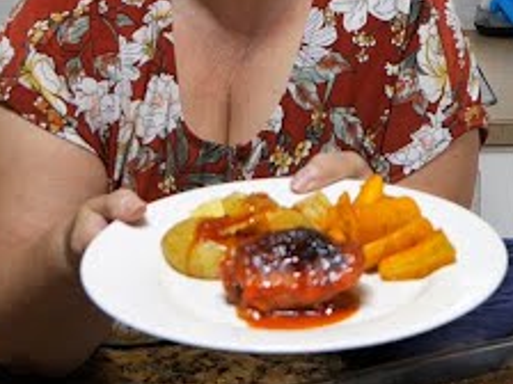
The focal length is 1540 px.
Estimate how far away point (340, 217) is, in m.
1.188
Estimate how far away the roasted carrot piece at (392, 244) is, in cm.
116.7
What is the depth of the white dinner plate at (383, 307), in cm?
109.9
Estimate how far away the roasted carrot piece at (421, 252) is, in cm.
114.7
